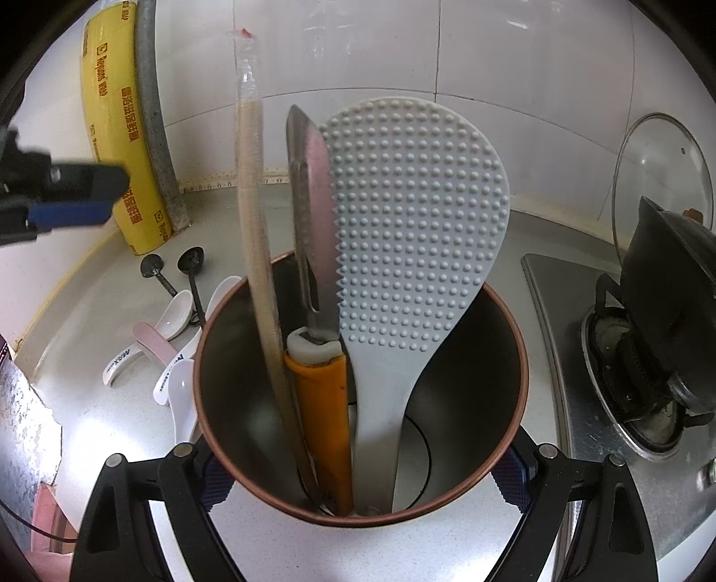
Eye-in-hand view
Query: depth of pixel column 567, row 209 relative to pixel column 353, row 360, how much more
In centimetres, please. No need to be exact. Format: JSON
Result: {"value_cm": 22}
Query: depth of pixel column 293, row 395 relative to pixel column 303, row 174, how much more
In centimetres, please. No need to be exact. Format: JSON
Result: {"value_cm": 3}
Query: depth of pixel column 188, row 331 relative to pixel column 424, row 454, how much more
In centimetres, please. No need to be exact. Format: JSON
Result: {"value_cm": 8}
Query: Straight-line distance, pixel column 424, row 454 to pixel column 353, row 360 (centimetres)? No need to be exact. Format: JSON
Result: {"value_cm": 11}
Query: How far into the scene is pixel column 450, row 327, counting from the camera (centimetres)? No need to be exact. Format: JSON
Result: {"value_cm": 8}
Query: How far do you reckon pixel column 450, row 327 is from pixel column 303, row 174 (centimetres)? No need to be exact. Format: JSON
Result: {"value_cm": 6}
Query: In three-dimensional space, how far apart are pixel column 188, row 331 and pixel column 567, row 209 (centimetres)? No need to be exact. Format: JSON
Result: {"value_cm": 53}
